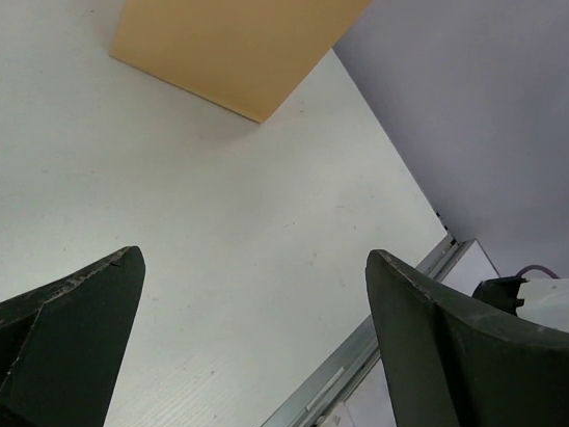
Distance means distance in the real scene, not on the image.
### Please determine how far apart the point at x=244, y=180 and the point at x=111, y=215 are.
17.3cm

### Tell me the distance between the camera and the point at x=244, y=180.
50.2cm

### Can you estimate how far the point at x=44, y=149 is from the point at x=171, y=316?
19.5cm

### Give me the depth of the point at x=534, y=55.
63.6cm

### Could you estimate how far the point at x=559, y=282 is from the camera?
46.7cm

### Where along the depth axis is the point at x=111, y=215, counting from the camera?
37.9cm

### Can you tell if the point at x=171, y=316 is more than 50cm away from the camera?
no

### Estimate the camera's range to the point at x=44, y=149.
36.4cm

